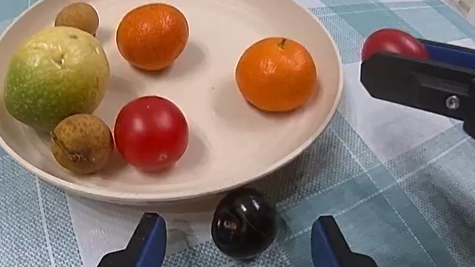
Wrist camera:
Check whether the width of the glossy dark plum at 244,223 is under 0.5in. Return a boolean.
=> False
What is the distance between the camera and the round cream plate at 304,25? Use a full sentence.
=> The depth at the round cream plate at 304,25 is 8.3in.
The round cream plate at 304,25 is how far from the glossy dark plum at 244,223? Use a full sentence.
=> The real-world distance between the glossy dark plum at 244,223 and the round cream plate at 304,25 is approximately 5.5in.
